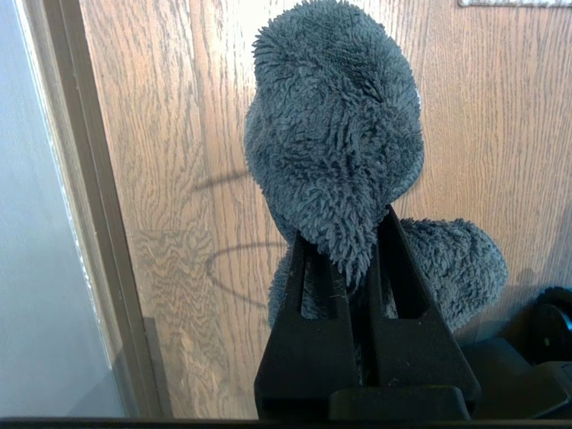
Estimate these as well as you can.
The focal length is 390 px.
Not the pixel distance, the real one: how far is point [501, 155] from point [138, 100], in centimeters? Number only.
Answer:
43.4
How far does the camera sit from point [516, 134], in centimeters? Number only.
Answer:
44.8
Which one is deeper in the image, point [48, 118] or point [138, 100]?
Answer:
point [138, 100]
How far is point [19, 223] from where the picture was taken, in centimeters? Number only.
Answer:
37.5
How far from point [171, 124] is point [48, 118], in centimeters? Number only.
Answer:
12.2
Let me check the distance from point [153, 62] to point [19, 223]. In centimeters, please. Number only.
Answer:
21.3
Judge whether point [153, 62] lies more than 70 centimeters away from the camera. (yes/no)
Answer:
No
What's the camera's distance to point [501, 155], in centimeters? Number only.
Answer:
46.0
